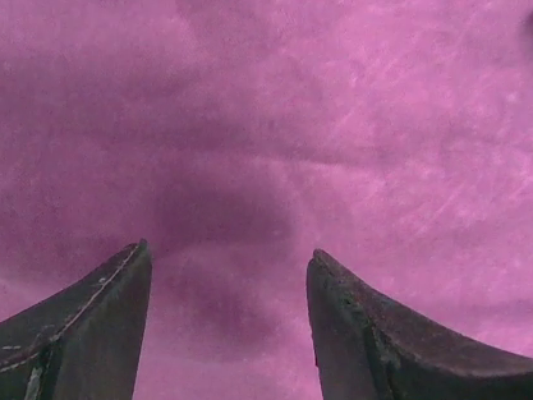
Compute the depth of the large purple cloth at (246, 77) in camera coordinates. Give it in millimetres. No need to be exact. Digits only.
130
